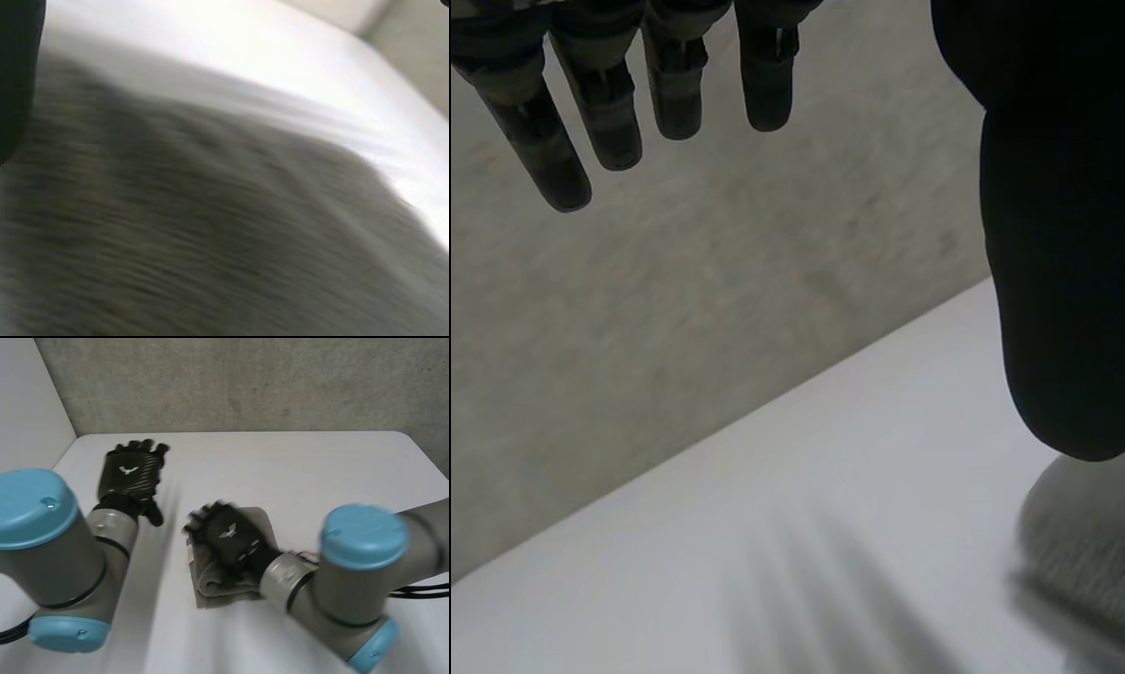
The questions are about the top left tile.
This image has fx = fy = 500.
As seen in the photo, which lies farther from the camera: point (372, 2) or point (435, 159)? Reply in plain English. Point (372, 2) is the farther one.
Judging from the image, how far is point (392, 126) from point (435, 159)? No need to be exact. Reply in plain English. About 6 centimeters.
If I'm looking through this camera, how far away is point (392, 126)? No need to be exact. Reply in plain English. 59 centimeters, roughly.
